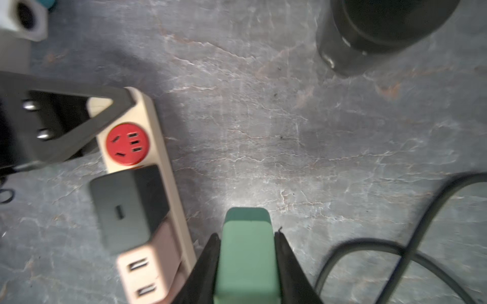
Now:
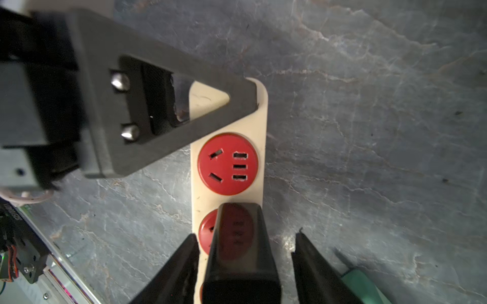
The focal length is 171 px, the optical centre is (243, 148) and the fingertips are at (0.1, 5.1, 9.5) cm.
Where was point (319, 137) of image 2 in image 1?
[205, 130]
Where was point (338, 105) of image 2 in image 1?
[211, 106]
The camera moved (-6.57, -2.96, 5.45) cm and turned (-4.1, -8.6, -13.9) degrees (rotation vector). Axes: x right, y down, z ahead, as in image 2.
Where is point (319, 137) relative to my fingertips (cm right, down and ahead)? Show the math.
In image 1: (205, 130)
Lens distortion: small
With the camera's turn undone = (205, 130) rotated by (4.1, 8.6, 13.9) degrees = (238, 113)
Shift in x = 238 - 319 = -81 px
Pixels from centre = 238 - 243 = -5 px
Depth = (focal length * move right - pixels from centre * move ahead) / shift = (171 * (-6.57) - (-5) * 5.45) / (-81) = (-1123.47 - (-27.25)) / (-81) = -1096.22 / (-81) = 13.5 cm
Right of the camera = (x - centre x) * depth / focal length = (319 - 243) * 13.5 / 171 = 6.0 cm
Down from the camera = (y - centre y) * depth / focal length = (137 - 148) * 13.5 / 171 = -0.9 cm
Offset = (right, down, depth) - fingertips = (6.0, -0.9, 13.5) - (0.1, 5.1, 9.5) = (5.9, -6.0, 4.0) cm
Between the fingers? no
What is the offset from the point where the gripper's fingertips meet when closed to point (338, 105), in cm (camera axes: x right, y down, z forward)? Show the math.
In image 1: (211, 106)
Lens distortion: small
With the camera's turn undone = (211, 106) rotated by (4.1, 8.6, 13.9) degrees = (249, 90)
Shift in x = 249 - 338 = -89 px
Pixels from centre = 249 - 243 = 6 px
Depth = (focal length * move right - pixels from centre * move ahead) / shift = (171 * (-6.57) - 6 * 5.45) / (-89) = (-1123.47 - 32.7) / (-89) = -1156.17 / (-89) = 13.0 cm
Right of the camera: about 7.3 cm
Down from the camera: about -3.0 cm
Offset = (right, down, depth) - fingertips = (7.3, -3.0, 13.0) - (0.1, 5.1, 9.5) = (7.2, -8.1, 3.5) cm
Between the fingers? no
